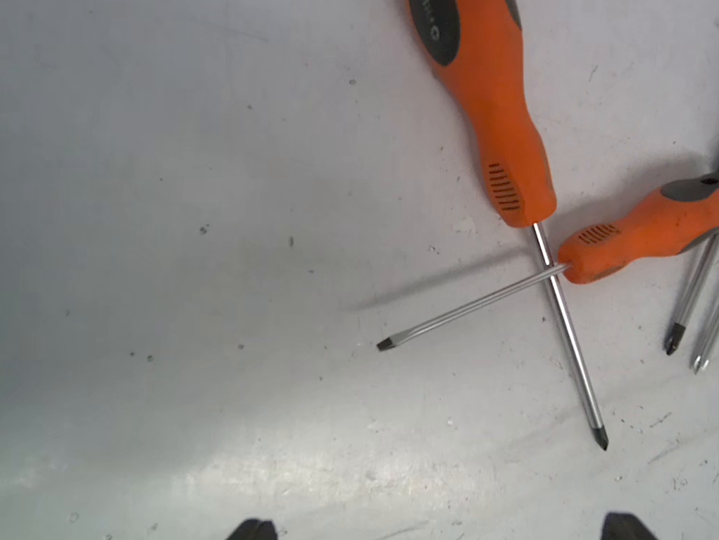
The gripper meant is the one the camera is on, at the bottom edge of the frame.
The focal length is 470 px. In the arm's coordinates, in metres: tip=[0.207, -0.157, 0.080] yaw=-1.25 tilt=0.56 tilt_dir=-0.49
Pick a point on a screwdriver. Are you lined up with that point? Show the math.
Screwdriver: at (461, 1)
Where the gripper would land: (339, 413)
Error right in the image ≈ 0.028 m
Error up in the image ≈ 0.113 m
Image right, in the arm's axes = (cos(yaw), sin(yaw)) = (cos(-1.25), sin(-1.25)) = (0.315, -0.949)
Image up, in the arm's axes = (-sin(yaw), cos(yaw)) = (0.949, 0.315)
Move = error right × image right + error up × image up = 0.028 × (0.315, -0.949) + 0.113 × (0.949, 0.315) = (0.116, 0.009) m
New position = tip + move = (0.207, -0.157) + (0.116, 0.009) = (0.323, -0.148) m
Distance to move = √(0.116² + 0.009²) = 0.116 m
Lined up (within 0.02 m)? 0.116 ≥ 0.02, so no
